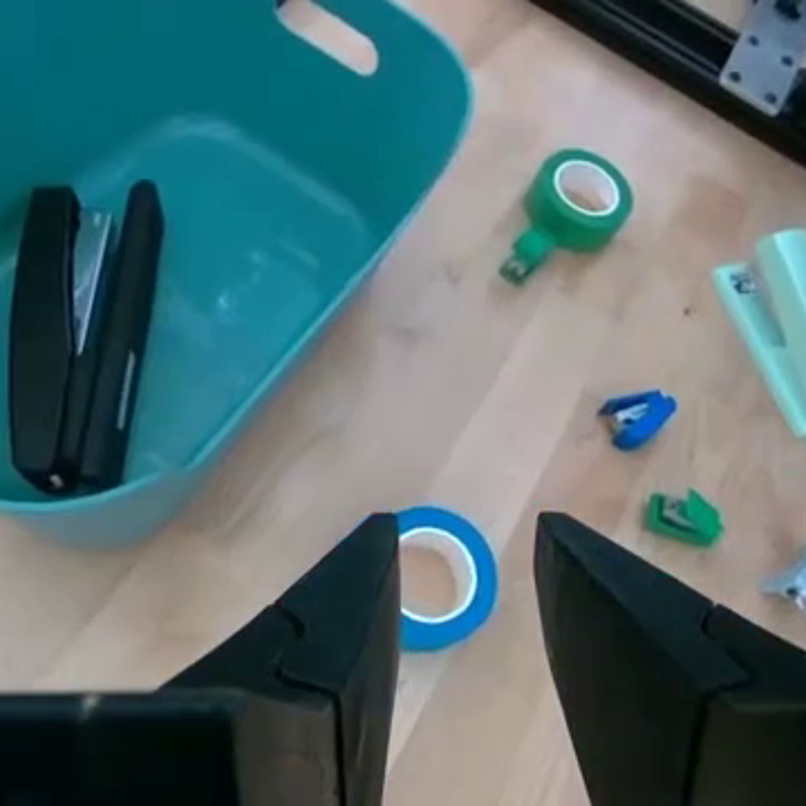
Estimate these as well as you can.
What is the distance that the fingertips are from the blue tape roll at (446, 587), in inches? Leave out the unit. 9.2
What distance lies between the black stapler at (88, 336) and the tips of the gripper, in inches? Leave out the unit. 10.5
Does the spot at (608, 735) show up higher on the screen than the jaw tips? no
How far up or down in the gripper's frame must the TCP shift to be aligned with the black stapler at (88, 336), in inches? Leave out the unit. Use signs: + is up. -1.0
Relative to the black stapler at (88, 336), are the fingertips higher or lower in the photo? lower
